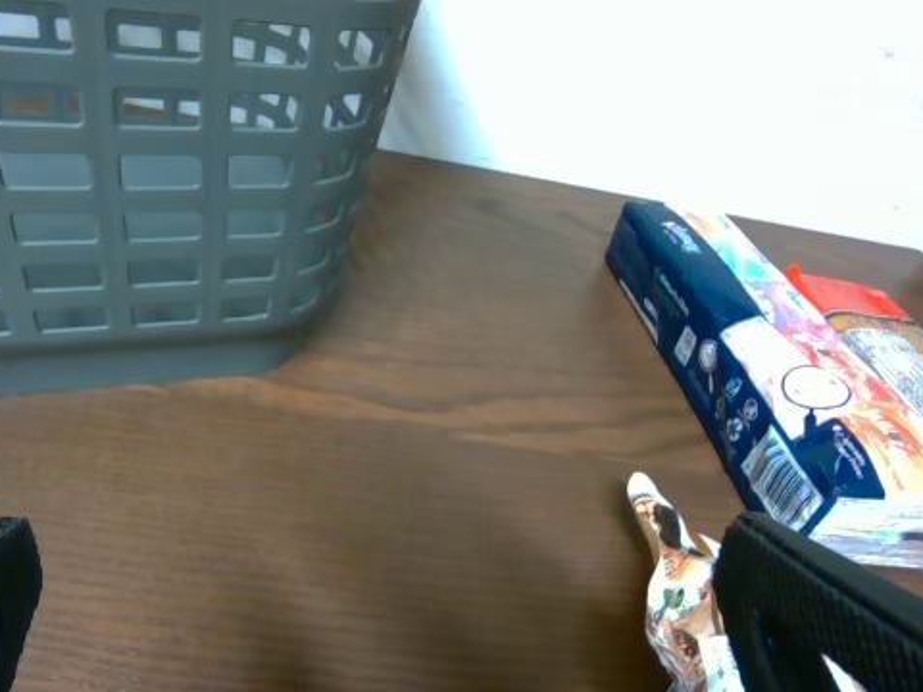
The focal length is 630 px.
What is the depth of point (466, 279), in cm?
42.5
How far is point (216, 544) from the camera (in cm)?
23.9
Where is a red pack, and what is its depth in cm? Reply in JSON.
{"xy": [908, 366], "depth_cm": 37.3}
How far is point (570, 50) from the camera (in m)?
0.52
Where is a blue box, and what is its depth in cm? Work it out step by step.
Position in the image: (762, 375)
Opposite edges: (719, 448), (835, 333)
Size in the image = √((835 - 719)² + (448 - 333)²) = 163 px
Real size ≈ 8.5 cm
Distance from the camera = focal length · real size / size in the image = 630 · 8.5 / 163 = 32.9 cm
